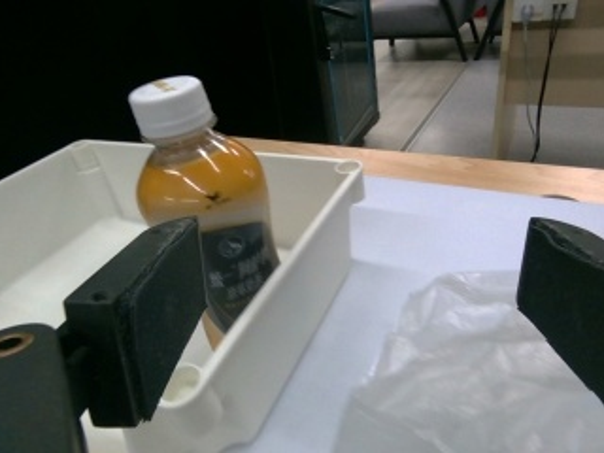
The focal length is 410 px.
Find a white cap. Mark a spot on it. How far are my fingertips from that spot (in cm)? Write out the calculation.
Where the fingertips would meet: pixel (371, 249), depth: about 11.2 cm
White cap: pixel (170, 108), depth: about 16.1 cm
Ahead = object depth - fingertip depth = 16.1 - 11.2 = 4.9 cm
Right of the fingertips: about -7.5 cm
Down from the fingertips: about -5.3 cm
Total distance = sqrt(ahead^2 + right^2 + down^2) = sqrt(4.9^2 + (-7.5)^2 + (-5.3)^2) = 10.4 cm
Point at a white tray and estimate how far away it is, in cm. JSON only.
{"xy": [33, 233], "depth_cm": 35.4}
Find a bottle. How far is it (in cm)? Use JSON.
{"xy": [202, 182], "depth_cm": 17.4}
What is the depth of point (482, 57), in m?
2.98
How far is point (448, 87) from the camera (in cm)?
257.6
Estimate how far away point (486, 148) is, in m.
1.86
